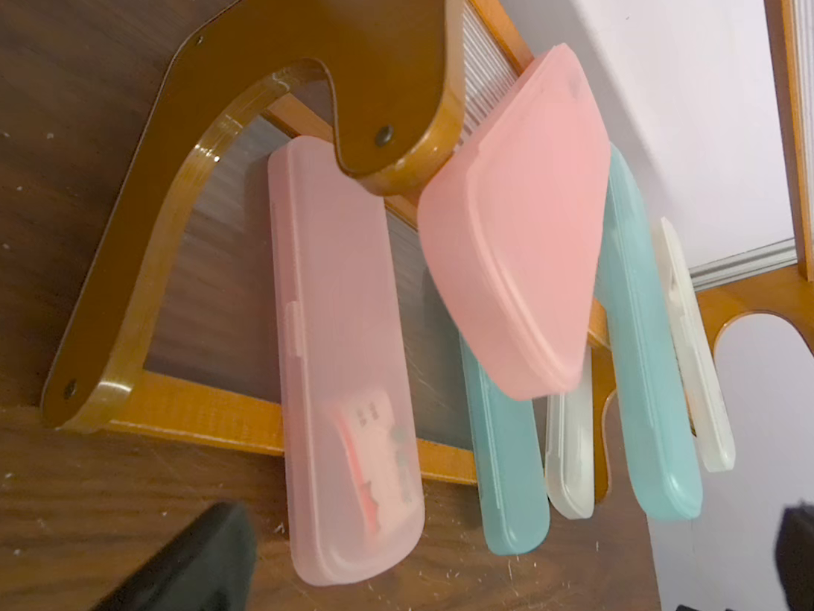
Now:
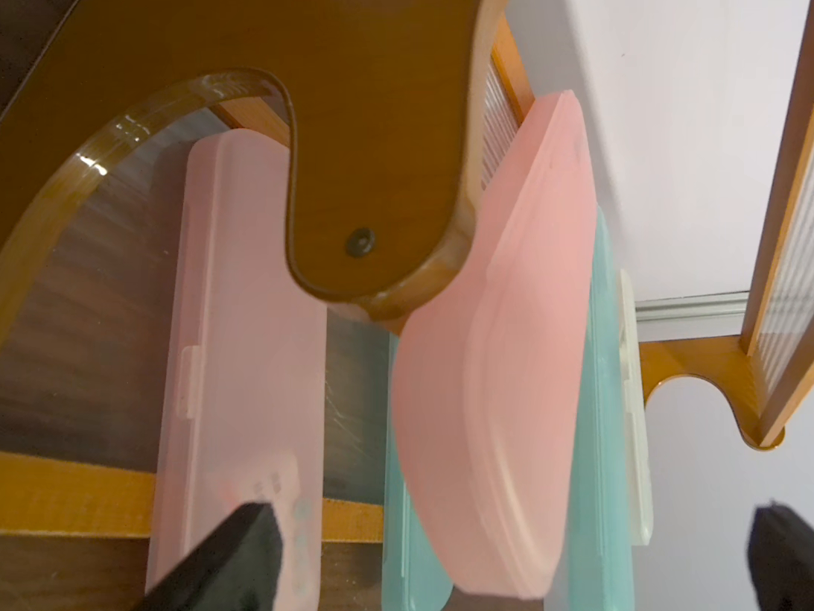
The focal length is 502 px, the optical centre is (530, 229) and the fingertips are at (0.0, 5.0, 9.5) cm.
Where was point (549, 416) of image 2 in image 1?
[558, 266]
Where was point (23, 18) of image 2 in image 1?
[139, 79]
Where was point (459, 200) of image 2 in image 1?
[444, 92]
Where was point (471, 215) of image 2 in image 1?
[456, 99]
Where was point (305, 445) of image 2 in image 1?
[393, 383]
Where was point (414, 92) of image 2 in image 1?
[407, 33]
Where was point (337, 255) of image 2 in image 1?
[369, 149]
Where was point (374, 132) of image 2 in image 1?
[383, 67]
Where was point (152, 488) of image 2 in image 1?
[280, 414]
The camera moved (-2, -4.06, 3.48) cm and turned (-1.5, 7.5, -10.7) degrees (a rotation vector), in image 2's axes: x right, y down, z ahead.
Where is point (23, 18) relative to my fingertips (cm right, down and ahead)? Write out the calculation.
Match in image 1: (139, 79)
Lens distortion: small
Corrected for the turn = (139, 79) rotated by (1.5, -7.5, 10.7) degrees = (59, -40)
Parallax in y = -40 - 18 = -58 px
Pixels from centre = -40 - 229 = -269 px
Depth = (focal length * move down - pixels from centre * move ahead) / parallax = (502 * (-4.06) - (-269) * 3.48) / (-58) = (-2038.12 - (-936.12)) / (-58) = -1102 / (-58) = 19.0 cm
Right of the camera: about -19.2 cm
Down from the camera: about -7.6 cm
From the fingertips = (right, down, depth) - fingertips = (-19.2, -7.6, 19.0) - (0.0, 5.0, 9.5) = (-19.2, -12.6, 9.5) cm
Between the fingers? no
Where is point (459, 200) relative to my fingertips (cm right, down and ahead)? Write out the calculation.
Match in image 1: (444, 92)
Lens distortion: small
Corrected for the turn = (444, 92) rotated by (1.5, -7.5, 10.7) degrees = (403, 53)
Parallax in y = 53 - 200 = -147 px
Pixels from centre = 53 - 229 = -176 px
Depth = (focal length * move down - pixels from centre * move ahead) / parallax = (502 * (-4.06) - (-176) * 3.48) / (-147) = (-2038.12 - (-612.48)) / (-147) = -1425.64 / (-147) = 9.7 cm
Right of the camera = (x - centre x) * depth / focal length = (459 - 530) * 9.7 / 502 = -1.4 cm
Down from the camera = (y - centre y) * depth / focal length = (200 - 229) * 9.7 / 502 = -0.6 cm
From the fingertips = (right, down, depth) - fingertips = (-1.4, -0.6, 9.7) - (0.0, 5.0, 9.5) = (-1.4, -5.6, 0.2) cm
Between the fingers? no
